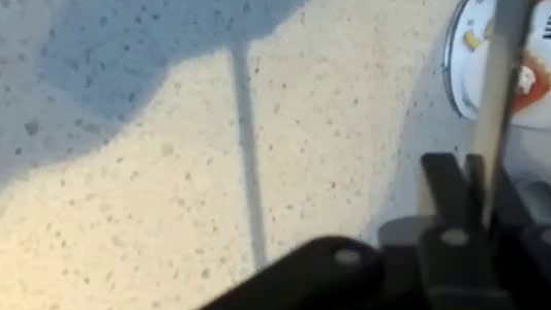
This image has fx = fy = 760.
nearer the camera, the spot at pixel (x=87, y=104) or the spot at pixel (x=363, y=147): the spot at pixel (x=87, y=104)
the spot at pixel (x=383, y=68) or the spot at pixel (x=364, y=303) farther away: the spot at pixel (x=383, y=68)
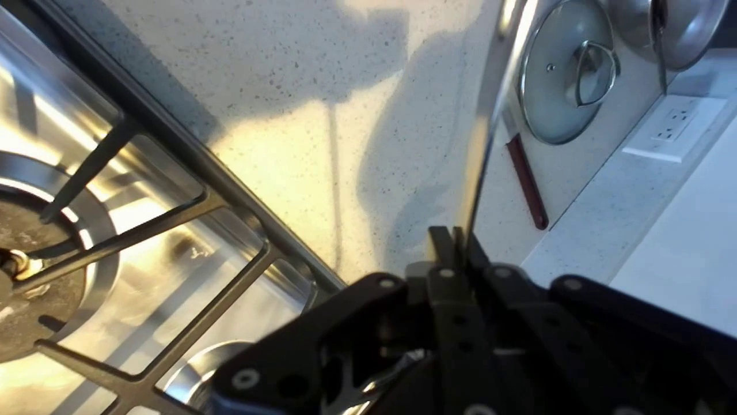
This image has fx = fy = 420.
nearer the camera, the red-handled spatula at (x=527, y=181) or the spot at pixel (x=45, y=220): the spot at pixel (x=45, y=220)
the spot at pixel (x=65, y=138) or the spot at pixel (x=558, y=237) farther away: the spot at pixel (x=558, y=237)
